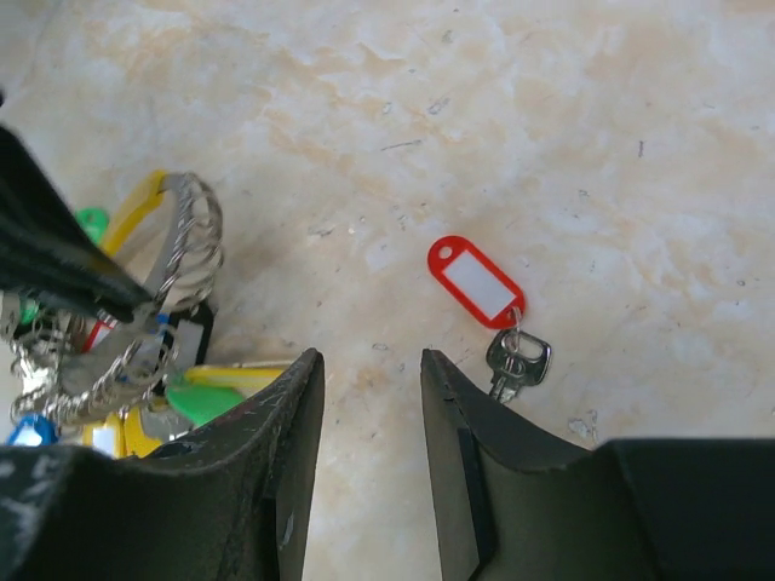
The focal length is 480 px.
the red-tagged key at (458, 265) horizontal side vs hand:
right
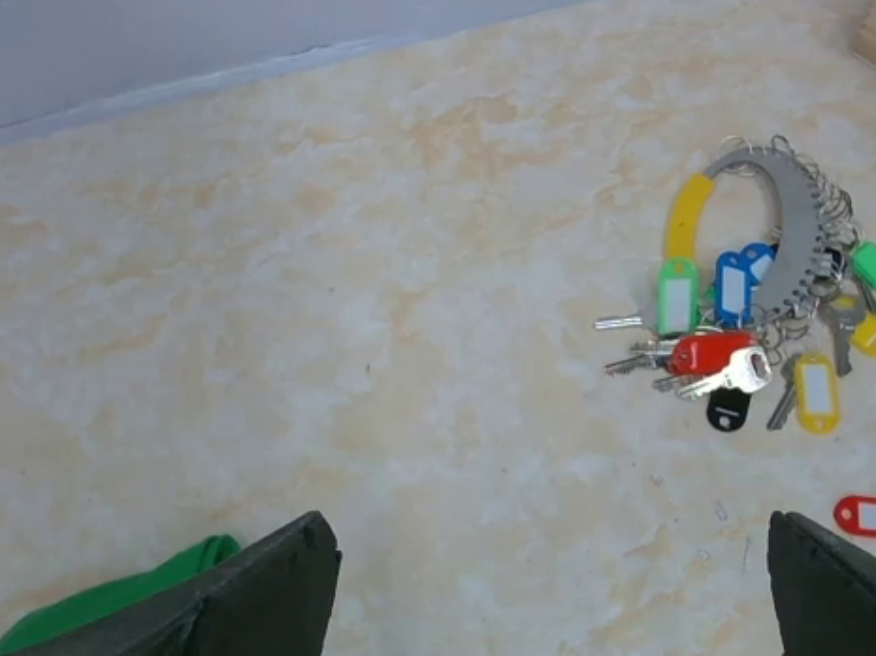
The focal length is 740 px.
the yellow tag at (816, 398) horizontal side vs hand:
right
